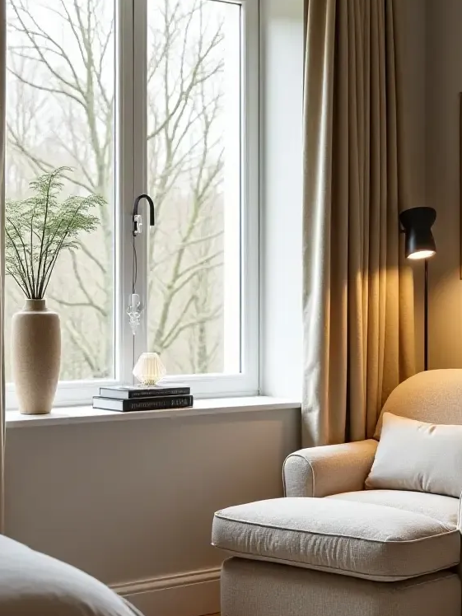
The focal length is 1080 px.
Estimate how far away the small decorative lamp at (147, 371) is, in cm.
390.8
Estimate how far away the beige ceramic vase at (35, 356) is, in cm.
357.6
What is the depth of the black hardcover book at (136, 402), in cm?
380.1
